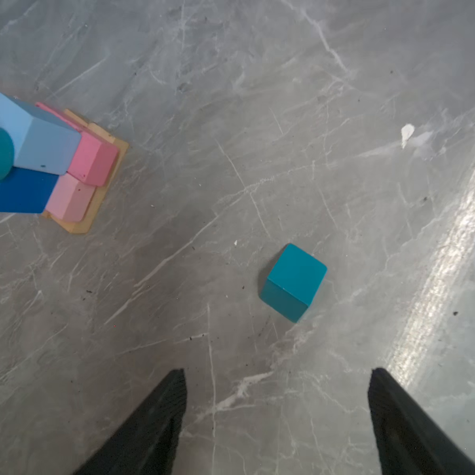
In the end effector frame, what up/down move lines me up with the light-blue cube seen at <46, 141>?
1) down: 0.063 m
2) up: 0.063 m
2
my fingertips and the teal cube seen at <296, 276>, less than 0.2 m apart?
1) Yes
2) No
1
Up or down, going by the wrist camera, to point the end effector at the dark-blue cube seen at <22, 193>?
1) down
2) up
2
Compute the depth of the light-blue cube seen at <46, 141> in camera coordinates.
1) 0.087 m
2) 0.157 m
2
Depth estimate for the dark-blue cube seen at <22, 193>, please.
1) 0.163 m
2) 0.049 m
3) 0.299 m
4) 0.089 m
1
